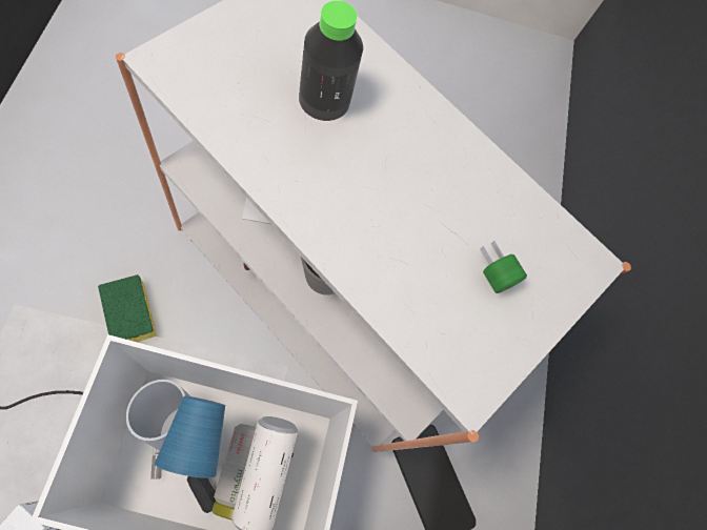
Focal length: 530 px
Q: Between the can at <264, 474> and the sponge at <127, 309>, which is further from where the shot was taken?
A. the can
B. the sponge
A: B
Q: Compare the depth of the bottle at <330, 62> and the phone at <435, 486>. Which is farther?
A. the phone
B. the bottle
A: A
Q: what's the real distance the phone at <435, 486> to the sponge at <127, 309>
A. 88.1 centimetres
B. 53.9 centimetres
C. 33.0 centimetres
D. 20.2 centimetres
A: B
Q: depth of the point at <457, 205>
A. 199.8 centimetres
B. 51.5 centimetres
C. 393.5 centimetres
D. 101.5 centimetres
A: B
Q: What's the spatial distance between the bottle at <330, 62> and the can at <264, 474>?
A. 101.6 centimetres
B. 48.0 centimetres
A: B
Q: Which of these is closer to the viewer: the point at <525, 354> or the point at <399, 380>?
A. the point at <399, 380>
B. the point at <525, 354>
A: B
